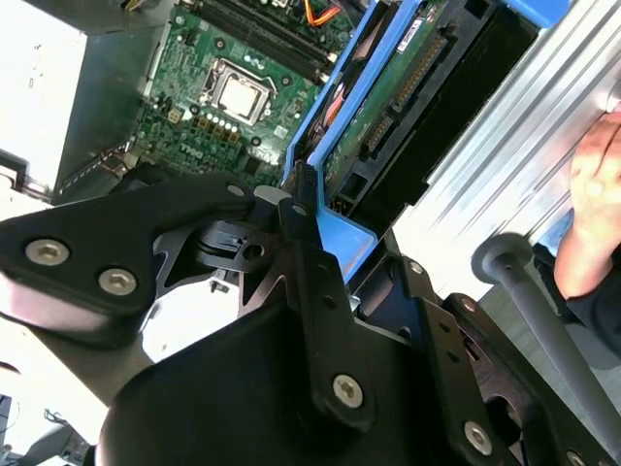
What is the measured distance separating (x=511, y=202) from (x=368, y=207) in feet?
1.397

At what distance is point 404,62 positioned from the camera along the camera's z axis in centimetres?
12.3

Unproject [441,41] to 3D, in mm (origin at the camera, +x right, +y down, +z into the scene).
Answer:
(40, -57, 114)

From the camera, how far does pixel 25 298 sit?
0.200 ft

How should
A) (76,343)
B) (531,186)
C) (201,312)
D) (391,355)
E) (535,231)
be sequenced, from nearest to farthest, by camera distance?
(76,343)
(391,355)
(531,186)
(535,231)
(201,312)

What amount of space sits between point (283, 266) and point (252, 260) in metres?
0.018

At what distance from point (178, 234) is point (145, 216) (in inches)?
0.40

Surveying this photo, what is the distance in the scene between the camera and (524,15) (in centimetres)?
10.5

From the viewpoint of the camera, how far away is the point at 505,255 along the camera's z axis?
511mm

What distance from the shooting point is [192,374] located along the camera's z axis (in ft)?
0.202

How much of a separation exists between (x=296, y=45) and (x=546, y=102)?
28.6cm

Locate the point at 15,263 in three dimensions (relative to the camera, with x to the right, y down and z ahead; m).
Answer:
(-0.048, 0.005, 0.061)

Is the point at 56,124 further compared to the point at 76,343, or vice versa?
the point at 56,124

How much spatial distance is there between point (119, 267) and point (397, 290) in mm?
78

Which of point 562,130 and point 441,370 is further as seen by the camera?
point 562,130

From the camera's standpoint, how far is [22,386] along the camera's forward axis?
0.230 feet

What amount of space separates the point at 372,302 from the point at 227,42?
351 mm

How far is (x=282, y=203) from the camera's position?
116mm

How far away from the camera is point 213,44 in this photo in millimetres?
386

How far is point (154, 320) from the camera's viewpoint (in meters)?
0.596

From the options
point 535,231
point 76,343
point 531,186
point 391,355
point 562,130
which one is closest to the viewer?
point 76,343

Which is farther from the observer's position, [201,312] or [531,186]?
[201,312]

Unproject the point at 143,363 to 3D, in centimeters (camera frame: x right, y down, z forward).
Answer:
(-3.0, 2.4, 6.8)
